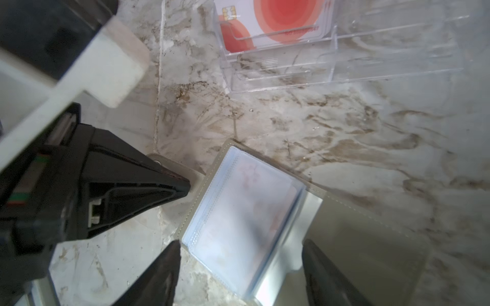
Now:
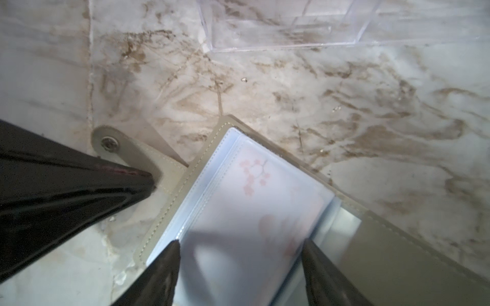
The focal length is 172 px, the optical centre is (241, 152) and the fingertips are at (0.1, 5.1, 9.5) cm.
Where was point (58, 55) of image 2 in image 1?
[140, 100]
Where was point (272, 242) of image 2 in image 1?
[262, 220]
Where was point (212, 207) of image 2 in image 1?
[222, 198]
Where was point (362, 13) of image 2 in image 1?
[336, 61]
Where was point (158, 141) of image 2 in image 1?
[194, 152]
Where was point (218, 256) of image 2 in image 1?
[228, 230]
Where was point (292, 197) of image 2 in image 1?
[274, 189]
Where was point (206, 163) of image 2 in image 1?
[217, 171]
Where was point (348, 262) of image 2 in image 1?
[313, 229]
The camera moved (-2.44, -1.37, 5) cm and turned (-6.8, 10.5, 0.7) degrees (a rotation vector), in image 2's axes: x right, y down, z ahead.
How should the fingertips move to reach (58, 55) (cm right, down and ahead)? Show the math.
Same point in image 1: (140, 100)
Lens distortion: small
Corrected for the turn = (140, 100) rotated by (6.8, -10.5, -0.7) degrees = (84, 69)
Disparity in x = 84 - 58 = 26 px
Pixels from centre = 84 - 241 = -157 px
Depth = (focal length * move right - pixels from centre * move ahead) / disparity = (172 * (-2.44) - (-157) * 5) / 26 = (-419.68 - (-785)) / 26 = 365.32 / 26 = 14.1 cm
Right of the camera ≈ -15.1 cm
Down from the camera ≈ -7.5 cm
Offset = (right, down, depth) - fingertips = (-15.1, -7.5, 14.1) - (0.1, 5.1, 9.5) = (-15.2, -12.6, 4.6) cm
Between the fingers? no
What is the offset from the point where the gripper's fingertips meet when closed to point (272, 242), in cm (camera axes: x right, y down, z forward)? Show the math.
Same point in image 1: (262, 220)
Lens distortion: small
Corrected for the turn = (262, 220) rotated by (6.8, -10.5, -0.7) degrees = (231, 197)
Disparity in y = 197 - 242 = -45 px
Pixels from centre = 197 - 152 = 45 px
Depth = (focal length * move down - pixels from centre * move ahead) / disparity = (172 * (-1.37) - 45 * 5) / (-45) = (-235.64 - 225) / (-45) = -460.64 / (-45) = 10.2 cm
Right of the camera ≈ 1.9 cm
Down from the camera ≈ 5.0 cm
Offset = (right, down, depth) - fingertips = (1.9, 5.0, 10.2) - (0.1, 5.1, 9.5) = (1.8, -0.1, 0.7) cm
Between the fingers? maybe
